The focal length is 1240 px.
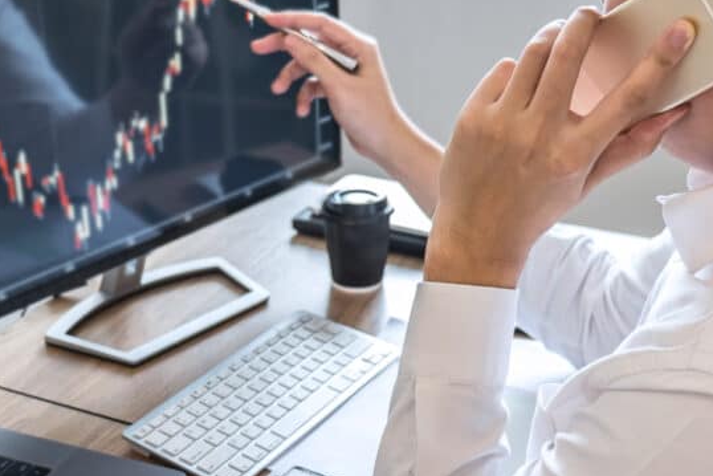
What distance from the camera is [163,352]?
4.28 feet

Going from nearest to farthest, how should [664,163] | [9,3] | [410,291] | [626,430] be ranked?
[626,430] < [9,3] < [410,291] < [664,163]

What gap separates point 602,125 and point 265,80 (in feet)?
2.07

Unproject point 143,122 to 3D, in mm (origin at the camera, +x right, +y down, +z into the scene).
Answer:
(-223, -121, 1285)

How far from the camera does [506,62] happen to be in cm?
91

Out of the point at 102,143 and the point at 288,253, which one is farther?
the point at 288,253

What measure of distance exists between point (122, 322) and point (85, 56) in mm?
313

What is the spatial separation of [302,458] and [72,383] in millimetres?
267

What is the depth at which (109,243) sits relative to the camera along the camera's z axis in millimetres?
1283

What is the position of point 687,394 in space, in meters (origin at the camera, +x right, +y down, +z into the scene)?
(0.19, 0.09, 0.74)

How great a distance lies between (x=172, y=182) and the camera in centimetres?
134

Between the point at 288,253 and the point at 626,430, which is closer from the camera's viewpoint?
the point at 626,430

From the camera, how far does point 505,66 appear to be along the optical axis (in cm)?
91

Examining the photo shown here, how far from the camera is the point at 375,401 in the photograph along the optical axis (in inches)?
48.3

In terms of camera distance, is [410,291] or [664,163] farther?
[664,163]

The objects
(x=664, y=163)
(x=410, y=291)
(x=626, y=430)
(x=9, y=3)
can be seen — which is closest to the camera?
(x=626, y=430)

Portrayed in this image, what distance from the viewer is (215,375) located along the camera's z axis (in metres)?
1.25

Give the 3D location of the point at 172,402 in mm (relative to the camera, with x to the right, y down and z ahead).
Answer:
(-178, 159, 1193)

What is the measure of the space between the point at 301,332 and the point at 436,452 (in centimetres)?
49

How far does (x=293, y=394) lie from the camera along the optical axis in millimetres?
1220

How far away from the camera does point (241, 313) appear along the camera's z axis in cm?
138

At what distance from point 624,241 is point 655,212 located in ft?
2.00

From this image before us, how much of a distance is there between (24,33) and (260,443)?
439mm
